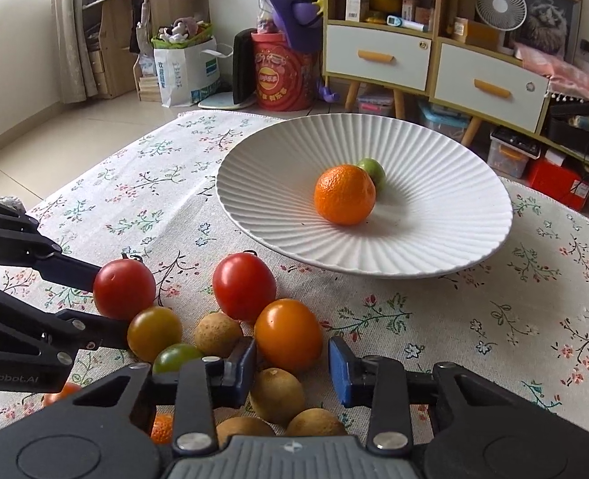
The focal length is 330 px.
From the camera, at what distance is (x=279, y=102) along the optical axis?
4.158 ft

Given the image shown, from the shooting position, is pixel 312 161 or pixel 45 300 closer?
pixel 45 300

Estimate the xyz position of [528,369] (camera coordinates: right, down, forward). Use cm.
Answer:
(13.6, 7.1, 14.5)

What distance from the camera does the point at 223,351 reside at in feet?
0.485

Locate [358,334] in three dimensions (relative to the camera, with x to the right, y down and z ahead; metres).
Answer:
(0.034, 0.049, 0.168)

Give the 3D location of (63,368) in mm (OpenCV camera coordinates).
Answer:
(-88, 47, 97)

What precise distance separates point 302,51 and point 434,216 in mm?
1128

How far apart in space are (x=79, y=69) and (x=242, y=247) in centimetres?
214.1

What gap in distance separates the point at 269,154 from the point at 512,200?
0.226 metres

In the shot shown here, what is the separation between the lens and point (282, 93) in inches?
48.92

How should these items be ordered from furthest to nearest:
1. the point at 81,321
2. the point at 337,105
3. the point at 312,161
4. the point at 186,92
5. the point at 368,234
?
1. the point at 186,92
2. the point at 337,105
3. the point at 312,161
4. the point at 368,234
5. the point at 81,321

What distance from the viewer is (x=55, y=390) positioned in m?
0.097

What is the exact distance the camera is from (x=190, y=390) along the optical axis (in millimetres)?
75

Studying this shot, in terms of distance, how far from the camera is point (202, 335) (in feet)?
0.490

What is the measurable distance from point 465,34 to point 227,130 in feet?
2.777

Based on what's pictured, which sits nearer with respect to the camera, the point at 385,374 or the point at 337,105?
the point at 385,374

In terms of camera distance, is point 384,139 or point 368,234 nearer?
point 368,234

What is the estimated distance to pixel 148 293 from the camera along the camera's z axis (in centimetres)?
17.3

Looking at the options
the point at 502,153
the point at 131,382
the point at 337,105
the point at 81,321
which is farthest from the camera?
the point at 337,105

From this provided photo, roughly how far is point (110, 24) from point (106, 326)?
7.067ft

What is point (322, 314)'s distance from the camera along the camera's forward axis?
0.587 ft

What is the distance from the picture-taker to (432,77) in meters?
0.893

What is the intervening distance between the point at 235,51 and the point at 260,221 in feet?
3.998
